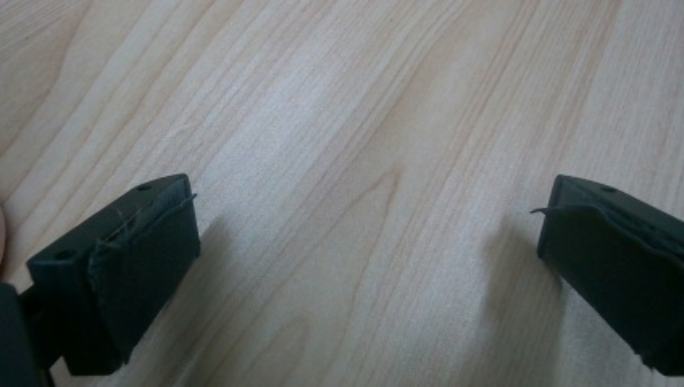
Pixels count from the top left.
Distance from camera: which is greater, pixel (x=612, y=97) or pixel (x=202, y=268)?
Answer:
Pixel (x=612, y=97) is more distant.
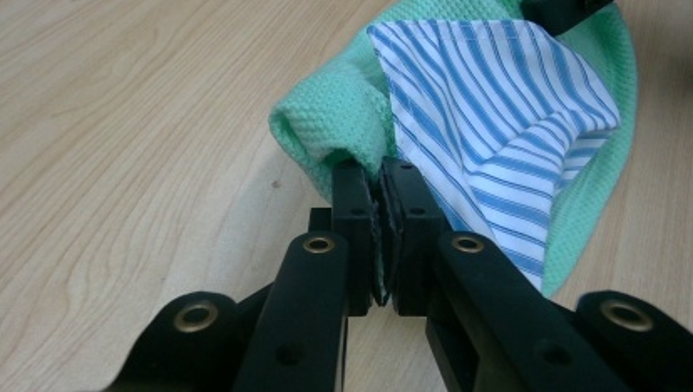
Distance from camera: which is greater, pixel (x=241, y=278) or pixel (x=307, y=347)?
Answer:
Pixel (x=241, y=278) is more distant.
